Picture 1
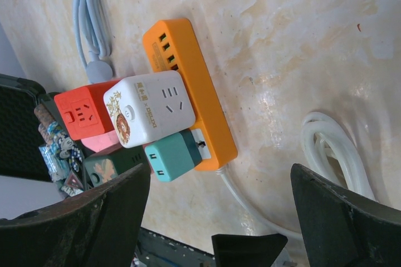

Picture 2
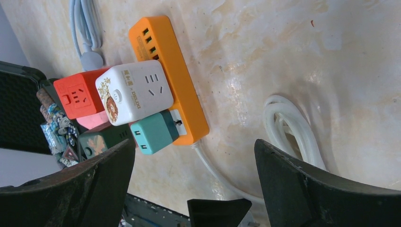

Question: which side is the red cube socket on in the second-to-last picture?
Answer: left

